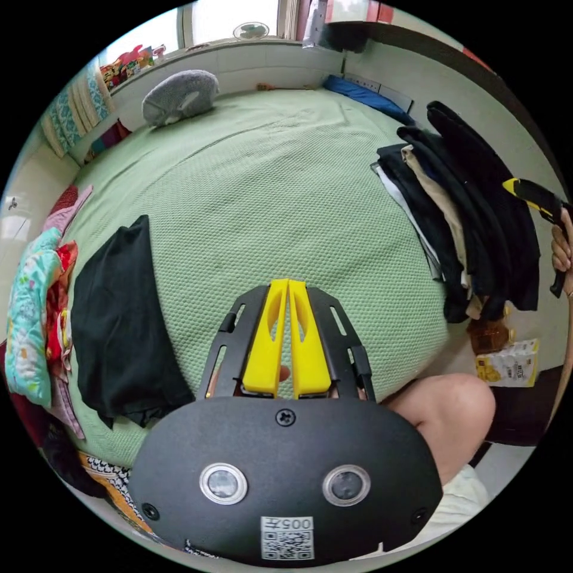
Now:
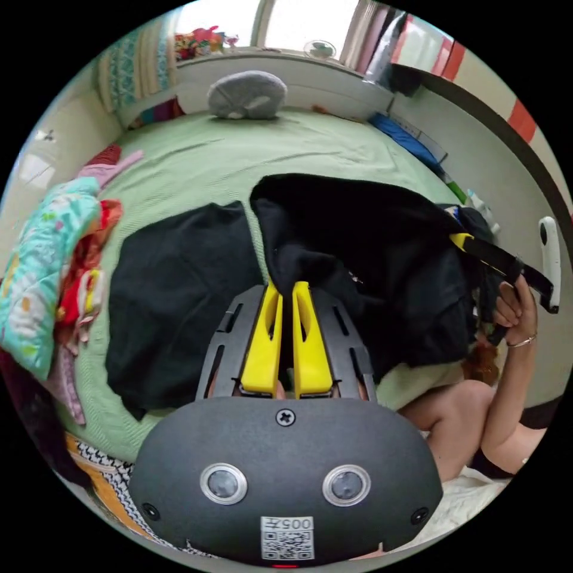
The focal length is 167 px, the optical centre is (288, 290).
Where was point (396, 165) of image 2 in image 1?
[346, 119]
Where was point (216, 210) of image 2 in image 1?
[123, 233]
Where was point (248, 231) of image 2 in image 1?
[145, 246]
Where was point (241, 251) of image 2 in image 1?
[139, 268]
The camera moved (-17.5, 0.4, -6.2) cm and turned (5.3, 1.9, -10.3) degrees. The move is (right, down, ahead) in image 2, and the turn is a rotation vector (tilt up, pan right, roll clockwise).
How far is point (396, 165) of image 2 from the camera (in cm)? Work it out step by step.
Same point in image 1: (346, 119)
Lens distortion: too large to triangulate
Depth by eye ≈ 58.2 cm
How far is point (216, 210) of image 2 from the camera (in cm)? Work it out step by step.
Same point in image 1: (123, 233)
Lens distortion: too large to triangulate
Depth by eye ≈ 29.2 cm
